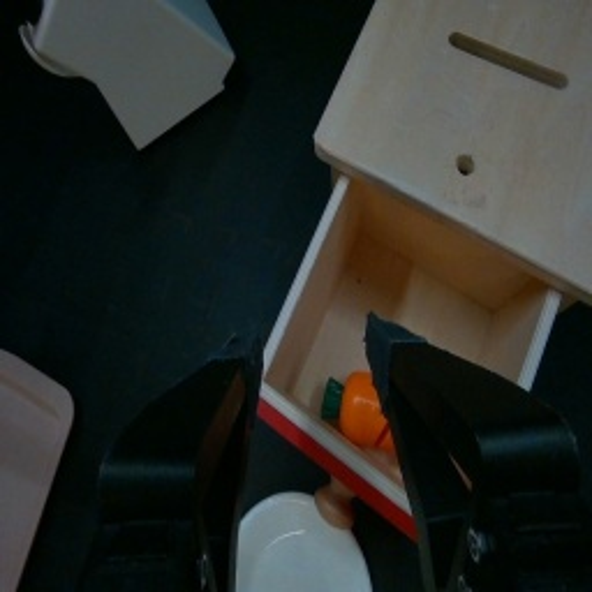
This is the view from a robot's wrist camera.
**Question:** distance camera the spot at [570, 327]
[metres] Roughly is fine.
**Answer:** 0.26 meters

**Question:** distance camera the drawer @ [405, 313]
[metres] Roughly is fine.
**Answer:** 0.28 meters

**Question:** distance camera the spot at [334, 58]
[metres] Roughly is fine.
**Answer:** 0.36 meters

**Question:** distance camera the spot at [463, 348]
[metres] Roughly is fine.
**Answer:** 0.27 meters

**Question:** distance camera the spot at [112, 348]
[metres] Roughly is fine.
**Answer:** 0.31 meters

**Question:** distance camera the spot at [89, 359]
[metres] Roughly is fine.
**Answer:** 0.31 meters

